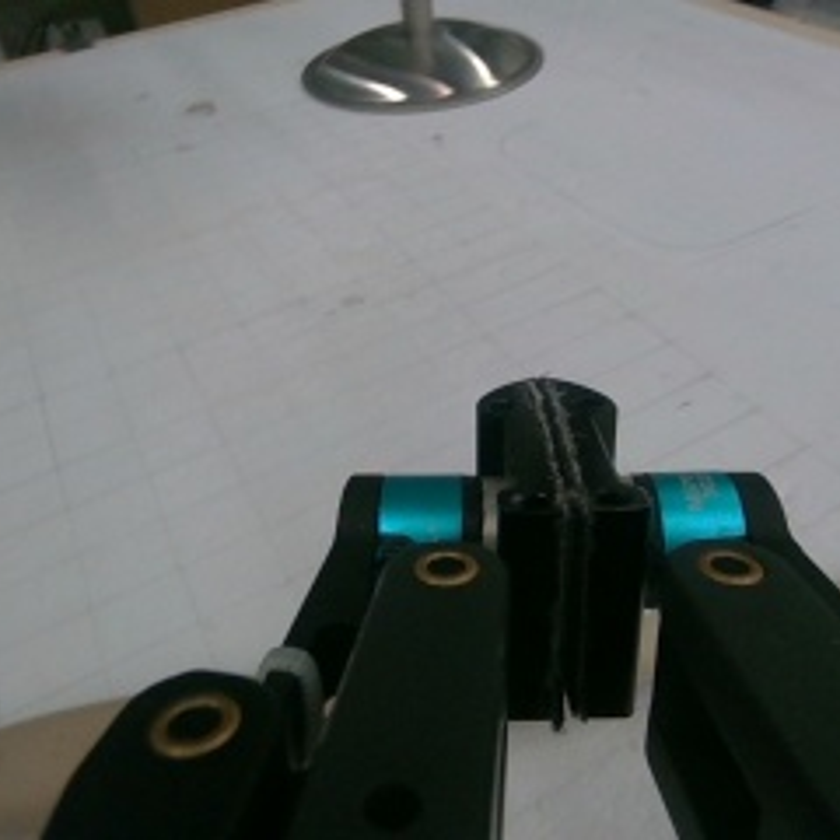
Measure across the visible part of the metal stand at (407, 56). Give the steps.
Real span: about 14.1 cm
Endpoints: (316, 56), (540, 56)
Span in pixels = 540 - 316 = 224 px
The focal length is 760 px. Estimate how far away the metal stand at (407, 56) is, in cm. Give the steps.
Distance = focal length * real span / span in pixels = 760 * 14.1 / 224 = 47.8 cm
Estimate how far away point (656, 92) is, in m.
0.409
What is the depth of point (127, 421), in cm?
24.5
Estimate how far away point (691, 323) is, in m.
0.260
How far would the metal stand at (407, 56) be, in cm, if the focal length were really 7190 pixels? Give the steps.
Distance = focal length * real span / span in pixels = 7190 * 14.1 / 224 = 452.6 cm
